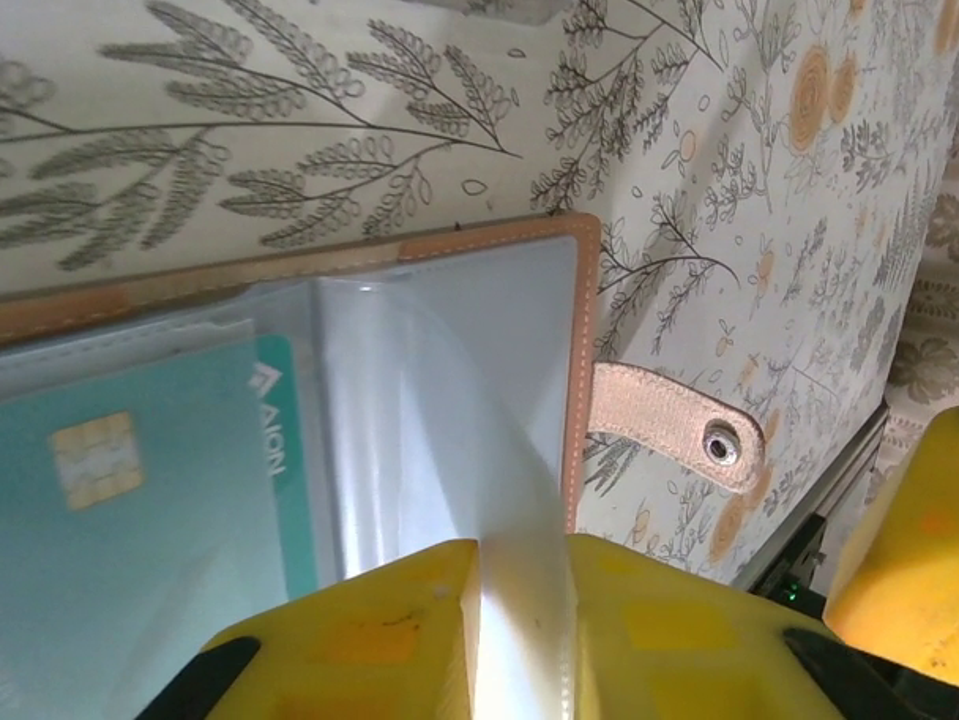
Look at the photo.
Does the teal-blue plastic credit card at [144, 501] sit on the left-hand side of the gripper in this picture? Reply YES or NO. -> YES.
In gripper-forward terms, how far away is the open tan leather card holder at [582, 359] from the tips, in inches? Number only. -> 2.7
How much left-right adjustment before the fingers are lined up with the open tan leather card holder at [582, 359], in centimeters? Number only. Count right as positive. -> 1.6
